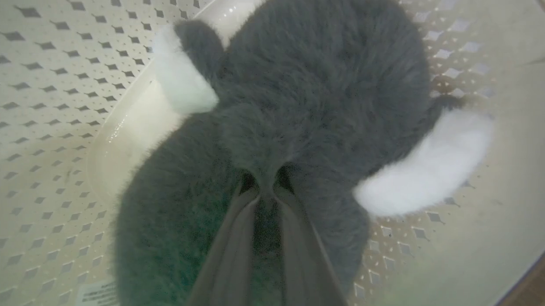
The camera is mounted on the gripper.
Range to the spot at pixel x=116, y=120 in centimetres? Tell me briefly. The spot at pixel x=116, y=120 sits about 19.8 cm away.
The spot at pixel x=44, y=236 or the spot at pixel x=475, y=210: which one is nearer the camera? Tell me briefly. I'd say the spot at pixel x=475, y=210.
In this photo, does the spot at pixel x=457, y=291 lie less than 23 cm from the point the shot was taken from? yes
Looking at this photo, what's the depth of the spot at pixel x=149, y=71 in centimetres? Tell me briefly. Its depth is about 19.0 cm.
